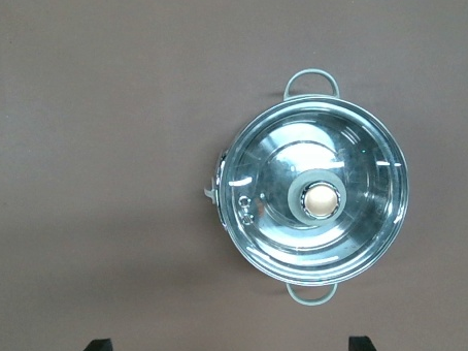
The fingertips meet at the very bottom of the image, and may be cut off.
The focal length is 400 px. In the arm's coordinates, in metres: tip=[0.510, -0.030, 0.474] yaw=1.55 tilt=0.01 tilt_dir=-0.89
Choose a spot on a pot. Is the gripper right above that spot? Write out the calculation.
Pot: at (309, 192)
Where the gripper would land: (250, 203)
Gap right in the image: about 0.071 m
Gap up in the image: about 0.028 m
Image right, in the arm's axes = (cos(yaw), sin(yaw)) = (cos(1.55), sin(1.55)) = (0.021, 1.000)
Image up, in the arm's axes = (-sin(yaw), cos(yaw)) = (-1.000, 0.021)
Move = gap right * image right + gap up * image up = 0.071 * (0.021, 1.000) + 0.028 * (-1.000, 0.021) = (-0.027, 0.072) m
New position = tip + move = (0.510, -0.030) + (-0.027, 0.072) = (0.483, 0.042) m
Length of the move = sqrt((-0.027)^2 + 0.072^2) = 0.077 m
Lined up (within 0.02 m)? 0.077 >= 0.02, so no
